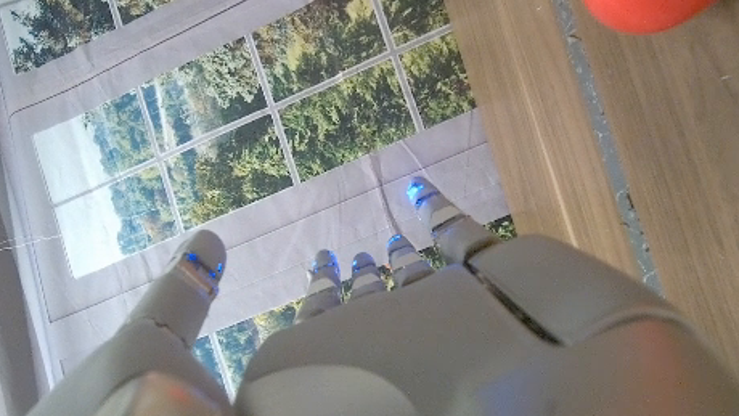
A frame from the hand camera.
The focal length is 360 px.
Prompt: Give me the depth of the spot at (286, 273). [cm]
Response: approx. 53.2 cm

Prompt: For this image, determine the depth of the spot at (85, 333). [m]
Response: approx. 0.548 m

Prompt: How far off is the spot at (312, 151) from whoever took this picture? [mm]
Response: approx. 534 mm

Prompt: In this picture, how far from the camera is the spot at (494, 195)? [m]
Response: approx. 0.522 m

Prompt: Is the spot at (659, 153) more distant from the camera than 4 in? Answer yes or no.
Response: yes

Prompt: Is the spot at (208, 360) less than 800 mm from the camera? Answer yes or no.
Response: yes

